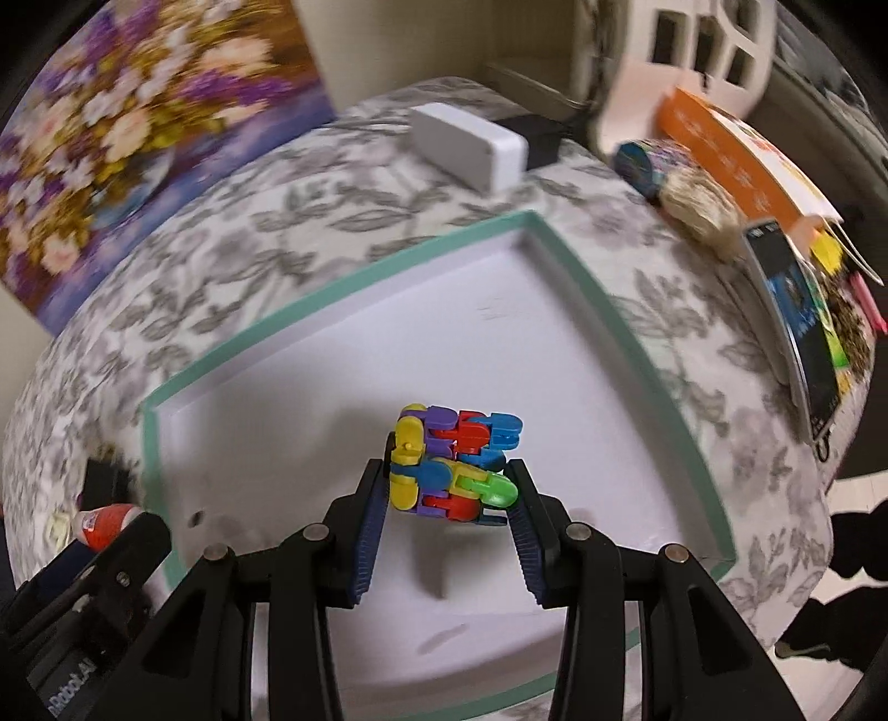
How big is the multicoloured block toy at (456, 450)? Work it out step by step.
Physical span: about 3.5 cm
Edge pixels: (449, 519), (461, 411)
Span in the image = sqrt((461 - 449)^2 + (519 - 411)^2) = 109 px
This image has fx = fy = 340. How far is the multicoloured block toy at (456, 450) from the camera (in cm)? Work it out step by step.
Depth = focal length * physical span / span in the image = 340 * 3.5 / 109 = 10.9 cm
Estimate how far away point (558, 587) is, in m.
0.061
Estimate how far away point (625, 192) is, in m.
0.228
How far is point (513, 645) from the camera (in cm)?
13.0
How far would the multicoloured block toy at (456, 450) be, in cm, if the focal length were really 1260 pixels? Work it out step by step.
Depth = focal length * physical span / span in the image = 1260 * 3.5 / 109 = 40.5 cm
